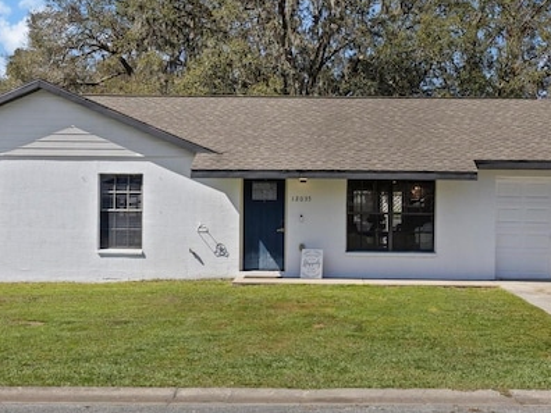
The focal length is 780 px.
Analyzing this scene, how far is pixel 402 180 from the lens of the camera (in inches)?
668

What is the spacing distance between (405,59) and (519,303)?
66.0 feet

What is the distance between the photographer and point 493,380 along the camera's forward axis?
25.4 feet

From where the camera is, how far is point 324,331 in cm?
1051

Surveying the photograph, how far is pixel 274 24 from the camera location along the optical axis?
1274 inches

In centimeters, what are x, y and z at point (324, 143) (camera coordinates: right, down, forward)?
(114, -144, 1794)

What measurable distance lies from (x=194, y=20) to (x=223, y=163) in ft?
64.2

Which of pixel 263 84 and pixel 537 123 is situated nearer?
pixel 537 123

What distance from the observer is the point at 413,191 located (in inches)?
683

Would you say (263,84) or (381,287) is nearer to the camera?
(381,287)

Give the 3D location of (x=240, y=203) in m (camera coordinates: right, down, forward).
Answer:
(-0.79, -0.06, 17.35)

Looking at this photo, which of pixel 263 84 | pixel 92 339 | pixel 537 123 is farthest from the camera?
pixel 263 84

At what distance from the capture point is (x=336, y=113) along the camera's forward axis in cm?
2007

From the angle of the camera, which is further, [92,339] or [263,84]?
[263,84]

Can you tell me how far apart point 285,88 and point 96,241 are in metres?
16.2

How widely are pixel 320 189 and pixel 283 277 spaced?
2114mm

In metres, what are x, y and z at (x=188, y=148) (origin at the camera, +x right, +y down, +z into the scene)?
(-1.92, -1.29, 17.30)

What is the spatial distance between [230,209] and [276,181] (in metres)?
1.22

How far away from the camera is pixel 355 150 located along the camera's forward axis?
1751 cm

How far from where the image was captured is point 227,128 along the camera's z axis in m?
19.0

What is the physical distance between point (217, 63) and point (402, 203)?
15.2m

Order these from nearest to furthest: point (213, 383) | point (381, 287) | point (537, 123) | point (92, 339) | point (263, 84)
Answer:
point (213, 383) → point (92, 339) → point (381, 287) → point (537, 123) → point (263, 84)

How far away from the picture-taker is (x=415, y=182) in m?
17.3
